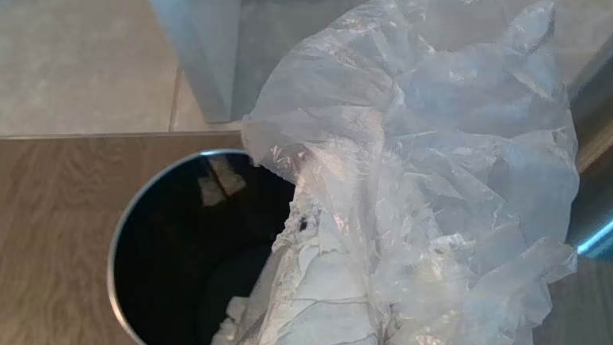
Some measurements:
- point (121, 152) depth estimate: 84 centimeters
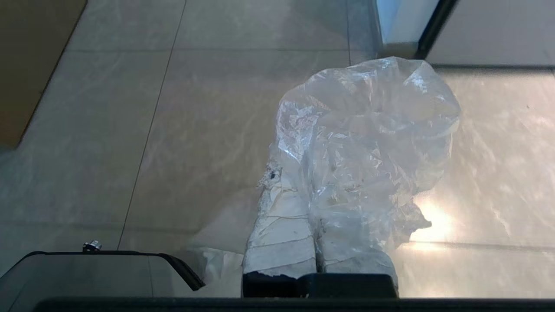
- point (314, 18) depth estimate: 100 centimeters
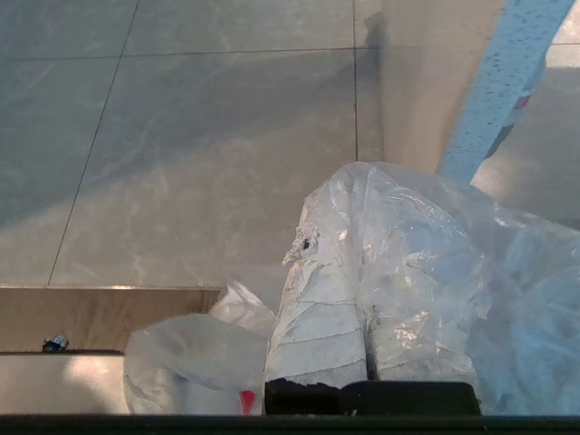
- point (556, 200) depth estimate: 75 centimeters
